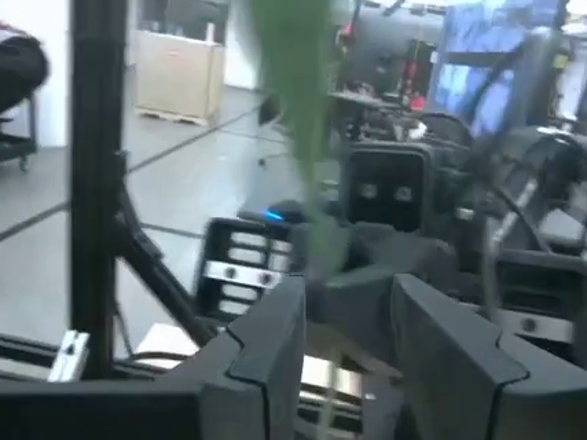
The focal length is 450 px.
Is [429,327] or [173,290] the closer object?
[429,327]

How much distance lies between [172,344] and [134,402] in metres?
0.603

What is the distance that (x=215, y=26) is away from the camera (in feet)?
16.102

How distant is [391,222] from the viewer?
0.773ft

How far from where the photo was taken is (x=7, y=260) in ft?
7.532

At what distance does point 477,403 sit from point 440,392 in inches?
0.54

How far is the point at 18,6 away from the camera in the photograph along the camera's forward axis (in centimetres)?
322.9

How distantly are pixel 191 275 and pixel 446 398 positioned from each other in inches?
96.63

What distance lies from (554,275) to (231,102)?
564.3 cm

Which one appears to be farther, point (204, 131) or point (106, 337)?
point (204, 131)

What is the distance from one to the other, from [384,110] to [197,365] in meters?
3.694

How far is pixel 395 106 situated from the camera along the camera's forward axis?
3579 millimetres

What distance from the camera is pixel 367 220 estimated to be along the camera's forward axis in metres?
0.240

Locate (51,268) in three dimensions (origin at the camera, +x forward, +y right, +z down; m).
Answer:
(2.283, -1.224, 0.247)

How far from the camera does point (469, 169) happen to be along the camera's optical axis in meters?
0.285

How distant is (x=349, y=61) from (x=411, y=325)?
3.831 metres

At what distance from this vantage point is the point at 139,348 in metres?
0.580

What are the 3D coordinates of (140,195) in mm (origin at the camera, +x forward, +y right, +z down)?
(3394, -1151, -183)

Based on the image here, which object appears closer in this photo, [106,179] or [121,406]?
[121,406]

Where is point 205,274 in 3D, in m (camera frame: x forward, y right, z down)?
(0.243, -0.047, 0.029)

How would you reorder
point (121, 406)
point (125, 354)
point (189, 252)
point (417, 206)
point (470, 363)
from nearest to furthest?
point (121, 406) < point (470, 363) < point (417, 206) < point (125, 354) < point (189, 252)

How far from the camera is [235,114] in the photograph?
18.356ft

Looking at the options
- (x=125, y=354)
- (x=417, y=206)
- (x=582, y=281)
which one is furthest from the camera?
(x=125, y=354)
